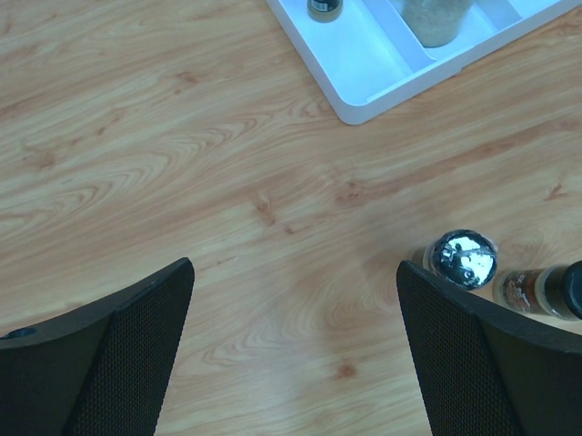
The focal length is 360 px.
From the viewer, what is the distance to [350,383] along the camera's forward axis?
320 millimetres

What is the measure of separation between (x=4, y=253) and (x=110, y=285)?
127 millimetres

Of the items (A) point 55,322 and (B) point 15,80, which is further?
(B) point 15,80

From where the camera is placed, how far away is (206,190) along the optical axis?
0.369 meters

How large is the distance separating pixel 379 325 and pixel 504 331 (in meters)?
0.264

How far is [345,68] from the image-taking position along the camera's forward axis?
38.1cm

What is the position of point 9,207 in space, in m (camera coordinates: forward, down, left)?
(0.383, -0.014, 0.314)

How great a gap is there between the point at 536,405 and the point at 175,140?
0.384 metres

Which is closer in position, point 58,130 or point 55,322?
point 55,322

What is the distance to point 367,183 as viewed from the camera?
356 millimetres

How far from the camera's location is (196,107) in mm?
389

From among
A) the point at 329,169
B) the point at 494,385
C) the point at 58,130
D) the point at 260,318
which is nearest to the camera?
the point at 494,385

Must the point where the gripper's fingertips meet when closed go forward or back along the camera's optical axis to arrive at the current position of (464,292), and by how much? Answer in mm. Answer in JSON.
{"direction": "back", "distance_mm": 43}

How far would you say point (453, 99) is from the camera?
0.367m

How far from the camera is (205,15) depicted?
0.412 m

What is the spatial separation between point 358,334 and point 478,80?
28.9cm

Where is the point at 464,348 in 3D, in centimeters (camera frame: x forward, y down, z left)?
(8.9, 3.2, -4.2)

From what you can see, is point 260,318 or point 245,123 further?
point 245,123

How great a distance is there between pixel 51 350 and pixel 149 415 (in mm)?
55

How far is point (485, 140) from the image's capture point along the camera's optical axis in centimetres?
35.5

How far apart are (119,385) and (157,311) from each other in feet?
0.088

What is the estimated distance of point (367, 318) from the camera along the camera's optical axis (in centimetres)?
33.0

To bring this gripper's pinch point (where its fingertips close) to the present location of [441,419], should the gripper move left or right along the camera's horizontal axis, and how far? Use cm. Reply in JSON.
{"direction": "right", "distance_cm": 4.4}

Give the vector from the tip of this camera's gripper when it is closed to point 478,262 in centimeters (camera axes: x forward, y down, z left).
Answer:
(8.0, 0.6, -11.9)

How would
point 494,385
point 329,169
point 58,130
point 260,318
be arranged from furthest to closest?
point 58,130
point 329,169
point 260,318
point 494,385

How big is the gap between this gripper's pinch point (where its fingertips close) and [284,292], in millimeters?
199

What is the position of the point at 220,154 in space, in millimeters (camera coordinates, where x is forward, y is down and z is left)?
(375, -70, 81)
